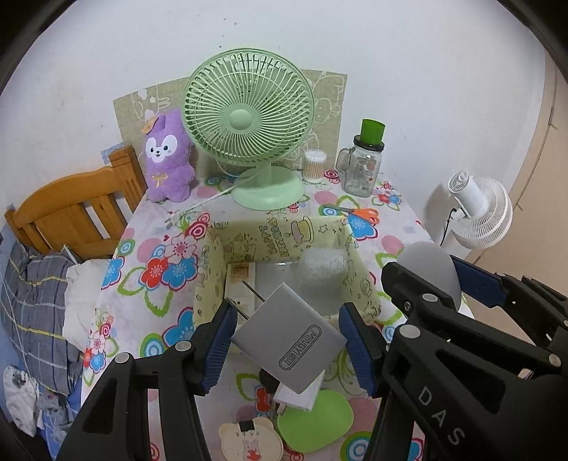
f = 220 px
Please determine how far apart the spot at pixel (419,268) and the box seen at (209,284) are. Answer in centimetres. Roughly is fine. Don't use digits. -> Twenty-two centimetres
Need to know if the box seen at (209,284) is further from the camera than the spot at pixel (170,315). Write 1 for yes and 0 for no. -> 0
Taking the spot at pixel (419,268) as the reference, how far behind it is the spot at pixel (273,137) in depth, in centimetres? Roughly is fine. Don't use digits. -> Twenty centimetres
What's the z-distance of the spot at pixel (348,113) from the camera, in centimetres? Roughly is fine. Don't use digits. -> Forty-eight centimetres
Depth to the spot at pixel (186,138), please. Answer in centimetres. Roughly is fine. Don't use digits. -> Forty-two centimetres
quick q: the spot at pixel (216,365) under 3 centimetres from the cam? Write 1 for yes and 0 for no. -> 0
